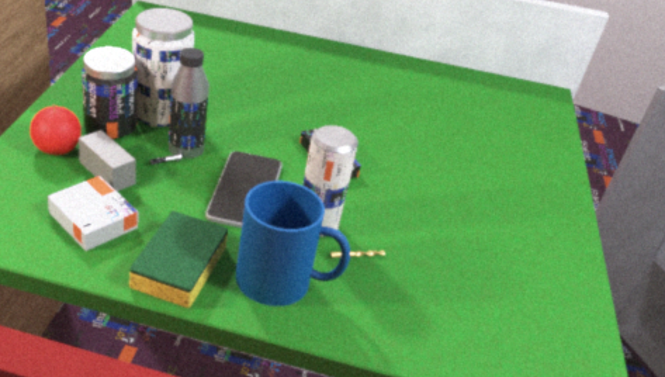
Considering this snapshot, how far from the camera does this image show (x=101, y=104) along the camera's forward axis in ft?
3.110

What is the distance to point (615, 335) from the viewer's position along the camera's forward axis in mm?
860

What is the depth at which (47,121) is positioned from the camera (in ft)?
2.956

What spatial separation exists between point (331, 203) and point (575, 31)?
0.643m

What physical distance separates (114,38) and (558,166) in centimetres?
74.8

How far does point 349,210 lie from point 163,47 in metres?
0.327

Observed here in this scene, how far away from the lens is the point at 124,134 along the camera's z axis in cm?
98.9

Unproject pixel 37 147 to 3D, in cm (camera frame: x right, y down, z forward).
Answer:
(-38.8, -5.5, 91.8)

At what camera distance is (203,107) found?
94.9 cm

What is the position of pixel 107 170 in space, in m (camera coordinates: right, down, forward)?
(-0.282, -0.022, 0.887)

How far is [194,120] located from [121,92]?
10.6cm

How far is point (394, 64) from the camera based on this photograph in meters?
1.314

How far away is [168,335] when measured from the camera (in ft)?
6.209

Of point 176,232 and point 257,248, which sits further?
point 176,232

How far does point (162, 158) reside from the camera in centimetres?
95.9

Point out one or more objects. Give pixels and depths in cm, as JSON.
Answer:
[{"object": "box", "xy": [93, 213], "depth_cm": 82.3}, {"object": "mug", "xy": [283, 252], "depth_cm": 74.9}, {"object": "can", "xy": [331, 169], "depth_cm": 83.6}, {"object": "bottle", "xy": [189, 106], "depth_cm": 93.5}]
